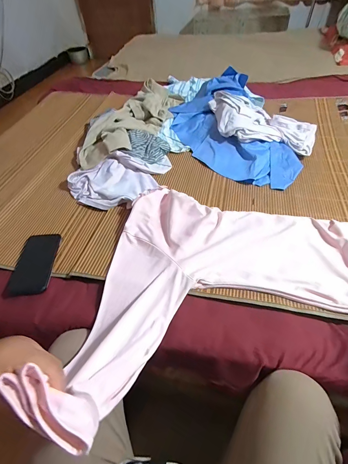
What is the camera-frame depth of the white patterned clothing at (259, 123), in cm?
91.0
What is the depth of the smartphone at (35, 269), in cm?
60.2
